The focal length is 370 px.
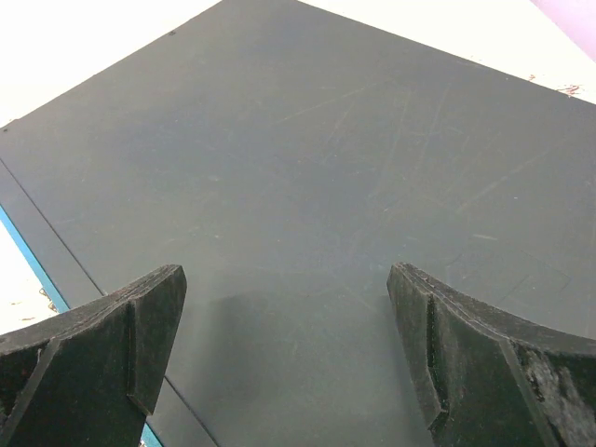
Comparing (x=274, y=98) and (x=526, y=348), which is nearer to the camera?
(x=526, y=348)

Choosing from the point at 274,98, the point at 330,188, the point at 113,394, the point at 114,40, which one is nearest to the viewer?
the point at 113,394

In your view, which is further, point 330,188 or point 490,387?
point 330,188

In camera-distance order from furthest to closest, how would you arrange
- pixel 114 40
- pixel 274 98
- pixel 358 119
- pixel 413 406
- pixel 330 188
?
1. pixel 114 40
2. pixel 274 98
3. pixel 358 119
4. pixel 330 188
5. pixel 413 406

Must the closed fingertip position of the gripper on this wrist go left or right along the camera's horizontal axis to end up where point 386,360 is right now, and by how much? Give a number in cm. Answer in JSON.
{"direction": "right", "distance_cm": 4.2}

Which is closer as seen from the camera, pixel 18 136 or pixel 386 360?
pixel 386 360

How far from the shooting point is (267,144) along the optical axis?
0.761 feet

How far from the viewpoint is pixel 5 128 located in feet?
0.90

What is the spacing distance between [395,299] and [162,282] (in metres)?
0.09

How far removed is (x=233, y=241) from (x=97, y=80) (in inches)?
8.23

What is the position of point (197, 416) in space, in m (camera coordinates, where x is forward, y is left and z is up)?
(0.147, 0.042, -0.078)

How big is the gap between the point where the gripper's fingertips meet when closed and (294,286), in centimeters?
2.8

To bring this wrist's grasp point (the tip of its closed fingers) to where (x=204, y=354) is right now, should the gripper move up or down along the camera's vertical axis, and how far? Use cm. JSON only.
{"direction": "down", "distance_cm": 3.7}

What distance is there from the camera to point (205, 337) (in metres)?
0.17

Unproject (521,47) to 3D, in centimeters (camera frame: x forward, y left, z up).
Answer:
(33.2, -20.3, 16.3)

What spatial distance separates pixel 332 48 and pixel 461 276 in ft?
0.67

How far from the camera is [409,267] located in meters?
0.13

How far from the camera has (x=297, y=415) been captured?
5.64 inches

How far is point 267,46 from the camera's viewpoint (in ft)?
0.98

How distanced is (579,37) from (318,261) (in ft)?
1.14

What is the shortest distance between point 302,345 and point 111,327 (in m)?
0.09

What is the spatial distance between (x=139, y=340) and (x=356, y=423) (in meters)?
0.09

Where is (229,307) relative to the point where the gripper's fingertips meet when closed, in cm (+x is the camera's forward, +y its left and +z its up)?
(2.4, 2.7, -1.9)

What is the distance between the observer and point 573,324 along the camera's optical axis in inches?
5.90

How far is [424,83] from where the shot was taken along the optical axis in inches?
9.76

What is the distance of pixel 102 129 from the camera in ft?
0.85

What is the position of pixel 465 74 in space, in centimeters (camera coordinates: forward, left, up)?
(24.8, -11.3, 10.4)
